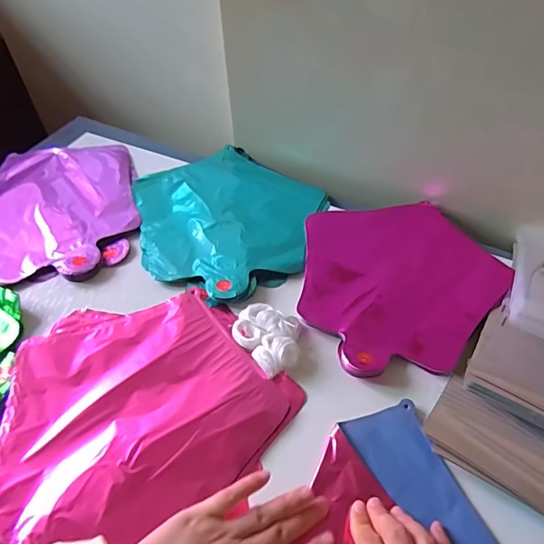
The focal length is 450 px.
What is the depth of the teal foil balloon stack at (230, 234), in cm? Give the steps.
Endpoints: (134, 199), (328, 199)
Actual size ≈ 23.7 cm
Size in pixels = 328 - 134 = 194 px
Distance from the camera = focal length × actual size / size in pixels = 450 × 23.7 / 194 = 55.0 cm
